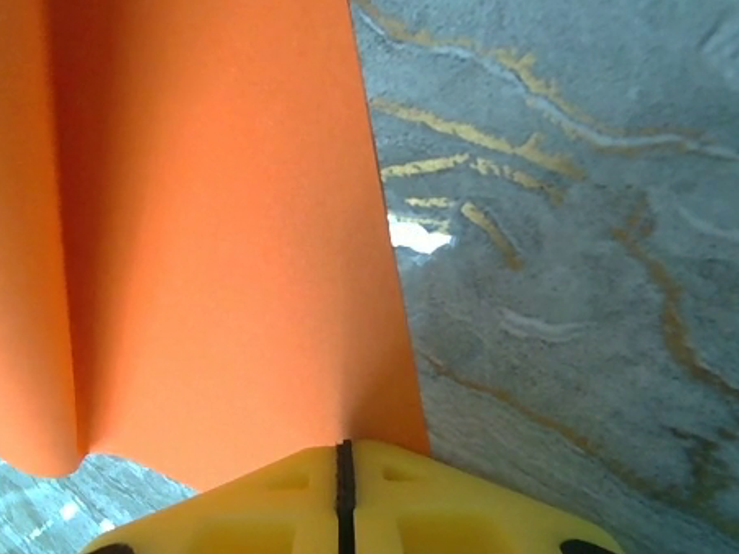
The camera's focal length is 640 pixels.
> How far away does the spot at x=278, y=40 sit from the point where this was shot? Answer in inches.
Approx. 2.7 inches
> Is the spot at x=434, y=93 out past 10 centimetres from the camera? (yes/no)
No
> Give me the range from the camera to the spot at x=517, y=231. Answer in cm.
Approx. 6.4 centimetres
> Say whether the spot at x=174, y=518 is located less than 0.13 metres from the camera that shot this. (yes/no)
Yes
